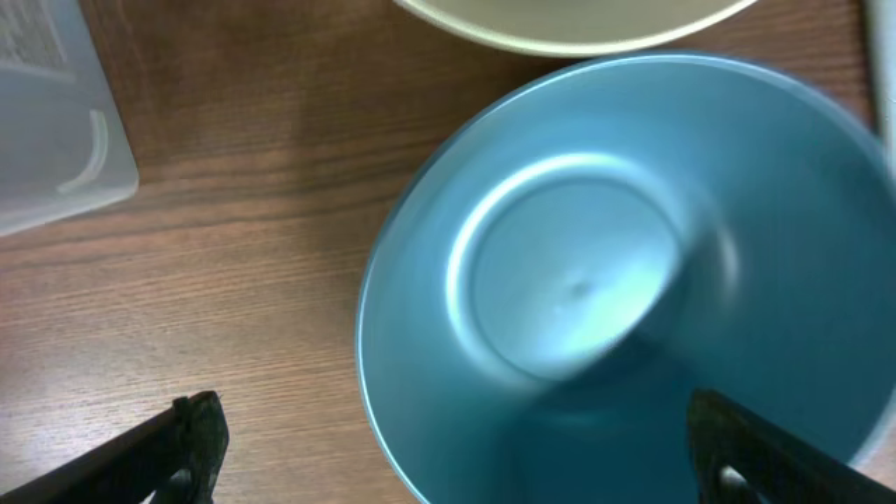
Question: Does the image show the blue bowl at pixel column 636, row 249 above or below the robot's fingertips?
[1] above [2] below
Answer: [1]

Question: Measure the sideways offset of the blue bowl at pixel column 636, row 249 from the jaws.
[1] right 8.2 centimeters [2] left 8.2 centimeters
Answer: [1]

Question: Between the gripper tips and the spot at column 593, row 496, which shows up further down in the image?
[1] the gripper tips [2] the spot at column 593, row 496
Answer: [2]

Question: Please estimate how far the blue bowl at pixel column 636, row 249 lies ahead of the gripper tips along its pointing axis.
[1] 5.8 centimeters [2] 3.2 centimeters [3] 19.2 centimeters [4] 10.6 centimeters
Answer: [4]

